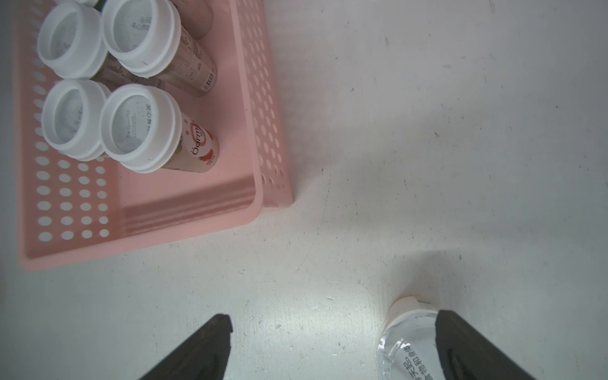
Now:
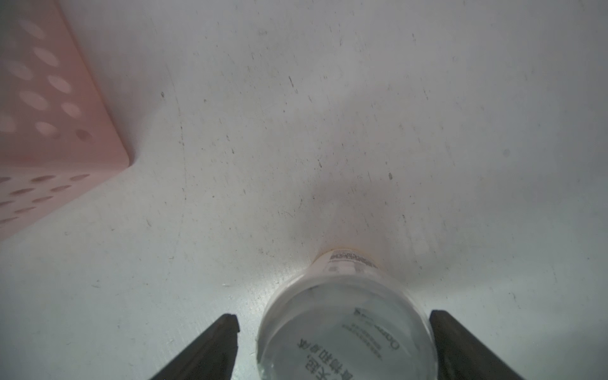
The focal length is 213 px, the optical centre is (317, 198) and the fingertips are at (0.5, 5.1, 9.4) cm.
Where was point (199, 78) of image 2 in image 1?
[347, 166]
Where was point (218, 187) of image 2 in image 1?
[341, 232]
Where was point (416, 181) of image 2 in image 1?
[478, 266]
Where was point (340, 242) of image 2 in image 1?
[416, 291]
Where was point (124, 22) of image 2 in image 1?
[312, 126]
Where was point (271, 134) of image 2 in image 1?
[384, 210]
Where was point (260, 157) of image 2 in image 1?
[373, 221]
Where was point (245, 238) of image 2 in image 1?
[350, 270]
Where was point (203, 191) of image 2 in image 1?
[331, 232]
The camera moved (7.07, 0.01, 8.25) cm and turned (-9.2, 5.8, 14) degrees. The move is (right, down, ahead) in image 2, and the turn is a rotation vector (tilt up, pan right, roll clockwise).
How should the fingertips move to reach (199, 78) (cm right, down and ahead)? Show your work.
Same point in image 1: (347, 166)
Lens distortion: small
Corrected for the turn = (347, 166) rotated by (9.2, -5.8, -14) degrees = (313, 127)
Parallax in x = 313 - 199 = 114 px
Pixels from centre = 313 - 317 = -4 px
Depth = (focal length * move right - pixels from centre * move ahead) / parallax = (213 * 7.07 - (-4) * 8.25) / 114 = (1505.91 - (-33)) / 114 = 1538.91 / 114 = 13.5 cm
Right of the camera ≈ -7.6 cm
Down from the camera ≈ -7.2 cm
Offset = (right, down, depth) - fingertips = (-7.6, -7.2, 13.5) - (0.5, 5.1, 9.4) = (-8.1, -12.3, 4.1) cm
Between the fingers? no
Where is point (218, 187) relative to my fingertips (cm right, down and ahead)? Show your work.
Same point in image 1: (341, 232)
Lens distortion: small
Corrected for the turn = (341, 232) rotated by (9.2, -5.8, -14) degrees = (323, 194)
Parallax in x = 323 - 218 = 105 px
Pixels from centre = 323 - 317 = 6 px
Depth = (focal length * move right - pixels from centre * move ahead) / parallax = (213 * 7.07 - 6 * 8.25) / 105 = (1505.91 - 49.5) / 105 = 1456.41 / 105 = 13.9 cm
Right of the camera = (x - centre x) * depth / focal length = (218 - 317) * 13.9 / 213 = -6.5 cm
Down from the camera = (y - centre y) * depth / focal length = (187 - 198) * 13.9 / 213 = -0.7 cm
Offset = (right, down, depth) - fingertips = (-6.5, -0.7, 13.9) - (0.5, 5.1, 9.4) = (-7.0, -5.8, 4.5) cm
Between the fingers? no
